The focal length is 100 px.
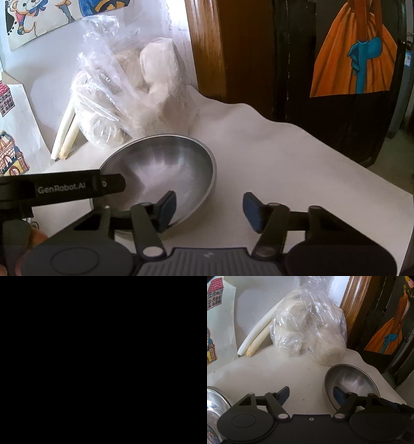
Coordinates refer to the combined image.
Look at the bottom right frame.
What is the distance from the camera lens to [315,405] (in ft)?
0.570

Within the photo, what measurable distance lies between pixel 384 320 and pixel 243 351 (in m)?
0.783

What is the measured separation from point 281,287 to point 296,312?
0.345 ft

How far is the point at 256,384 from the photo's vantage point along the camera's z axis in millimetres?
169

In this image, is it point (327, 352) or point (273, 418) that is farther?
point (327, 352)

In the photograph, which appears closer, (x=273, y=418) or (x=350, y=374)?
(x=273, y=418)

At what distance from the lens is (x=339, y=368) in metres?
0.197

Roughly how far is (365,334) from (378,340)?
197mm

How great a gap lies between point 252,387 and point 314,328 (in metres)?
0.177

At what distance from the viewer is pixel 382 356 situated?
793mm

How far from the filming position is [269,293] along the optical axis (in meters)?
0.169

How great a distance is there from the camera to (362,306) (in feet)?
0.925

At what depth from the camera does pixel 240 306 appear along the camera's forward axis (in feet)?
0.449

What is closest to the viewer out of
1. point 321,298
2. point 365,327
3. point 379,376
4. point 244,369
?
point 321,298

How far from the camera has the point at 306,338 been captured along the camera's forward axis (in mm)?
220

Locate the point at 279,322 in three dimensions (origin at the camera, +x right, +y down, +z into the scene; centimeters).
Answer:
(-7.1, -9.4, 19.2)

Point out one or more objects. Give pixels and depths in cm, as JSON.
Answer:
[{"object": "steel bowl", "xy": [353, 379], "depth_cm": 19.9}]

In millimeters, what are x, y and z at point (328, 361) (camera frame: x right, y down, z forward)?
(44, -9, 245)
